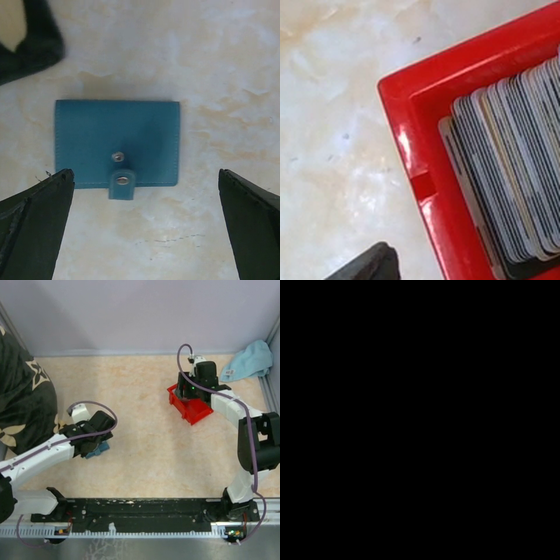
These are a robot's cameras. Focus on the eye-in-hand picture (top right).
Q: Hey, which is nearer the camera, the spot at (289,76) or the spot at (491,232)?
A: That would be the spot at (491,232).
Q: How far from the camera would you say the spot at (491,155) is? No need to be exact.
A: Around 18 cm.
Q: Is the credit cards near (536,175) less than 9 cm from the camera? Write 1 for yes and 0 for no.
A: 0
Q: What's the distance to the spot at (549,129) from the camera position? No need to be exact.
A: 17 cm.
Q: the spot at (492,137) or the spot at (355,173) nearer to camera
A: The spot at (492,137), by the look of it.
